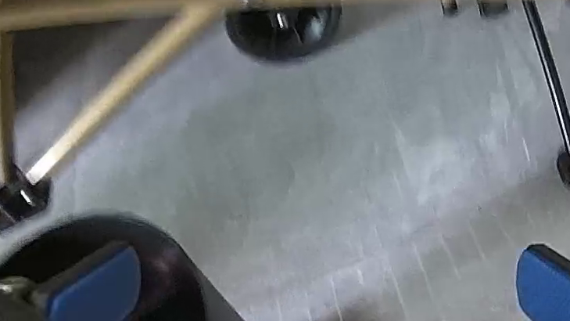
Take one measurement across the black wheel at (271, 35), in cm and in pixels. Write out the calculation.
Physical size ≈ 15.1 cm
Opposite edges: (229, 38), (336, 32)
Size in the image = √((336 − 229)² + (38 − 32)²) = 107 px
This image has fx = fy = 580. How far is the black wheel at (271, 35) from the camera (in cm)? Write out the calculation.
Distance from the camera = focal length × physical size ÷ size in the image = 580 × 15.1 ÷ 107 = 81.9 cm
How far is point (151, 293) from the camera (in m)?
0.41
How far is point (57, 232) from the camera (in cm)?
36.0
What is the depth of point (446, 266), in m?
0.56
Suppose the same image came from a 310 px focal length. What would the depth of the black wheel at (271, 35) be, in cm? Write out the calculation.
Distance from the camera = focal length × physical size ÷ size in the image = 310 × 15.1 ÷ 107 = 43.7 cm
